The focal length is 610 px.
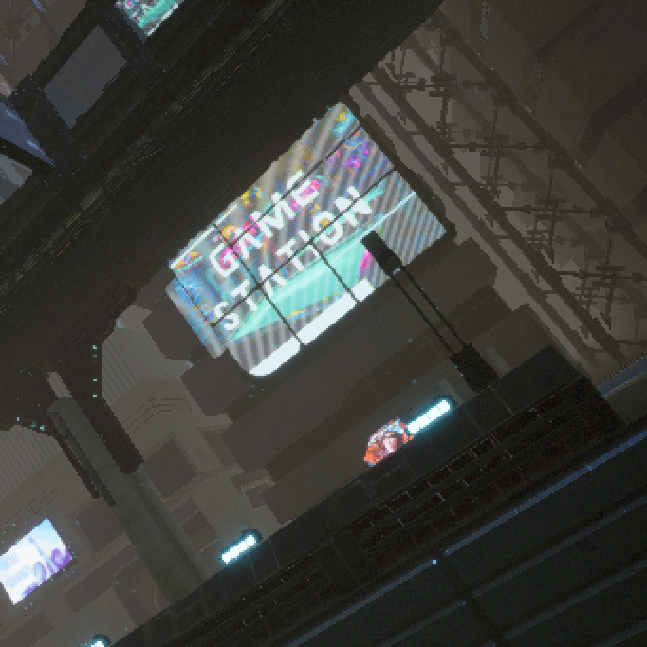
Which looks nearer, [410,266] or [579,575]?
[579,575]

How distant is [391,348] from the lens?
2344 centimetres

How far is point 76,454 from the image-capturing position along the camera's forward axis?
55.7 feet

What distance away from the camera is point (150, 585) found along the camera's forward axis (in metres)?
28.9

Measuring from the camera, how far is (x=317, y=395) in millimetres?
23791

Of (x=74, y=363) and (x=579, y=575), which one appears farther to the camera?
(x=74, y=363)

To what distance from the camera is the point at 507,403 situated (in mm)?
12877

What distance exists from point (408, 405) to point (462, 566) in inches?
443

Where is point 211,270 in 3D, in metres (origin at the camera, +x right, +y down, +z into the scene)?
(-4.65, -2.04, 25.05)

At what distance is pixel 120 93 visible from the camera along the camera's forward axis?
15.5 metres

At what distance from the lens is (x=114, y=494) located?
16833 mm

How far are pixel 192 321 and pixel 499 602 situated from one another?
670 inches

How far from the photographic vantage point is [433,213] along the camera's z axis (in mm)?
23432

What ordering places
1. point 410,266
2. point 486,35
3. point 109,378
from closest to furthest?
1. point 410,266
2. point 486,35
3. point 109,378

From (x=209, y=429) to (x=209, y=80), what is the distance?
22640mm

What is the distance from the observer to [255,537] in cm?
1499

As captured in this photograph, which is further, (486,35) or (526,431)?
(486,35)

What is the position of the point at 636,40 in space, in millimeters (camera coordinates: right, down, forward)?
(9560, -8548, 23022)

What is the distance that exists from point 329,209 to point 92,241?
10438 millimetres

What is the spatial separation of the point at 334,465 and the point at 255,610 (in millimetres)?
10431

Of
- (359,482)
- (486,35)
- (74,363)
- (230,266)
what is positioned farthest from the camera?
(486,35)

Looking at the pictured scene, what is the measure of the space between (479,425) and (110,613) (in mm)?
25490

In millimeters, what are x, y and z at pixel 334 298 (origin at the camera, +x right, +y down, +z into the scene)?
(289, -766, 23816)
